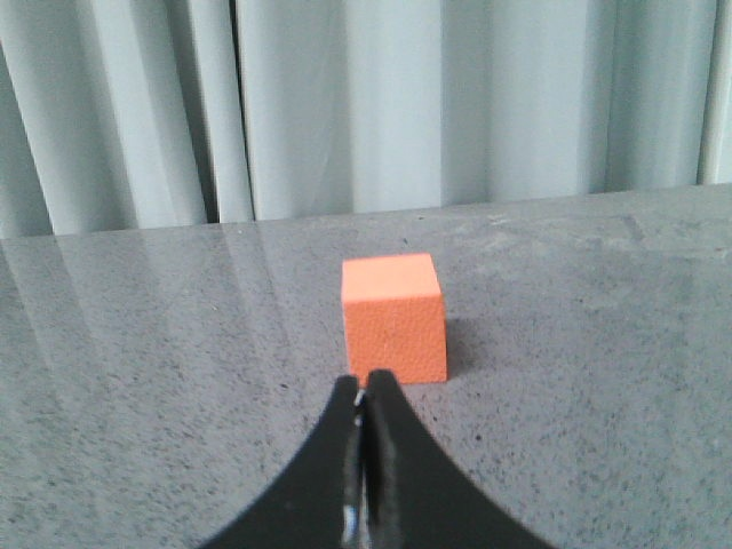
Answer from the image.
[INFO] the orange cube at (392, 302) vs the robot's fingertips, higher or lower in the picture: higher
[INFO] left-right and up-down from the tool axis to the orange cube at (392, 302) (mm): right by 13 / down by 64
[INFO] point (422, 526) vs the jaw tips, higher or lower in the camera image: lower
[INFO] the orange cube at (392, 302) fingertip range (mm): 205
